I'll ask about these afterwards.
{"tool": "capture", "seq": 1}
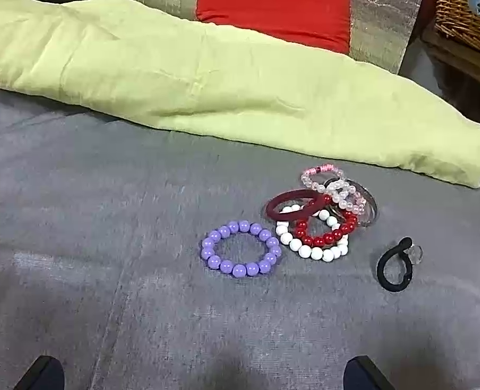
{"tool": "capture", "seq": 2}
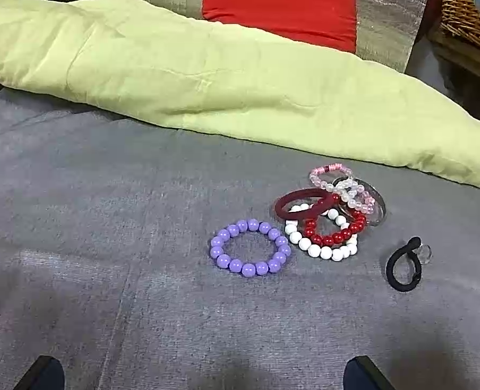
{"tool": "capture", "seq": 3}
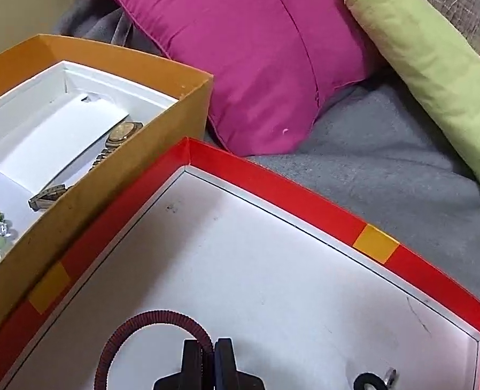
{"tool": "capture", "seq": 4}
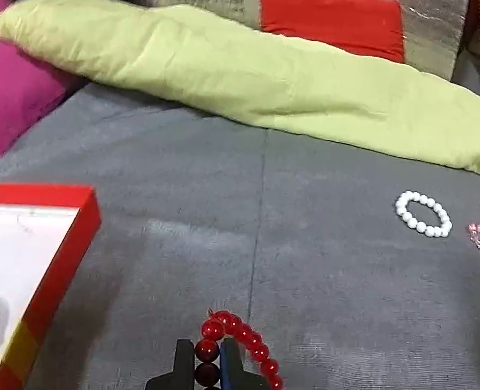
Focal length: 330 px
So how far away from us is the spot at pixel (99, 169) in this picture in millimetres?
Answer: 300 mm
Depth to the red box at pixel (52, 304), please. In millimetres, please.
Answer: 159 mm
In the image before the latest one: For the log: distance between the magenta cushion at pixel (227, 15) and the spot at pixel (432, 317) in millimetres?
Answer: 272 mm
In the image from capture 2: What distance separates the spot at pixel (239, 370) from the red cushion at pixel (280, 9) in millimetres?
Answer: 825 mm
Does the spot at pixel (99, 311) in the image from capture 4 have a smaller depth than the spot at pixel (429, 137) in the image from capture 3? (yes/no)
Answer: Yes
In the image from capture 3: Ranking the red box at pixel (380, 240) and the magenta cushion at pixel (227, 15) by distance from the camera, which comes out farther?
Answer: The magenta cushion
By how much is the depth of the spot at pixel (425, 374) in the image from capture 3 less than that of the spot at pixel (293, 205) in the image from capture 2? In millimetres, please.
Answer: 133 mm
